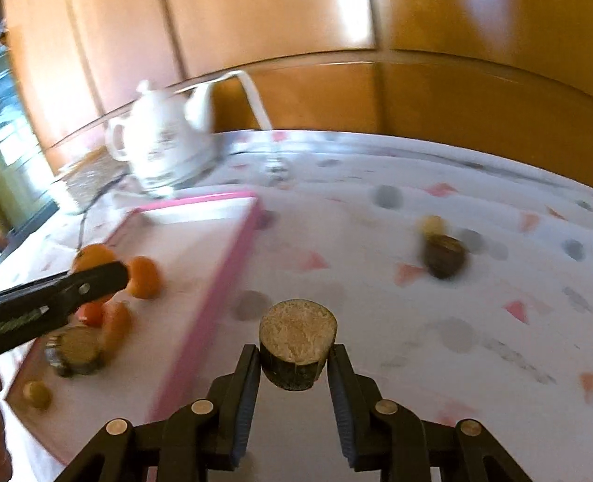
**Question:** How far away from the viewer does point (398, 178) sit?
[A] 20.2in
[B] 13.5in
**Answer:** [B]

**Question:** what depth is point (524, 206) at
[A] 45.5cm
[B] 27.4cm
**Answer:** [B]

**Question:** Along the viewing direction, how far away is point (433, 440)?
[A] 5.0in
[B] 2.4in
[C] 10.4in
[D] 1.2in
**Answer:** [B]

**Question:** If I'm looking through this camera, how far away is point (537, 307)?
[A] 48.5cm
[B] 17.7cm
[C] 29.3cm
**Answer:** [B]

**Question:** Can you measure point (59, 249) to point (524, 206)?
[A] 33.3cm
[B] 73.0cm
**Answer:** [B]

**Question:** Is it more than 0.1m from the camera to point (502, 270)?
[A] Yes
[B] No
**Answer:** [A]

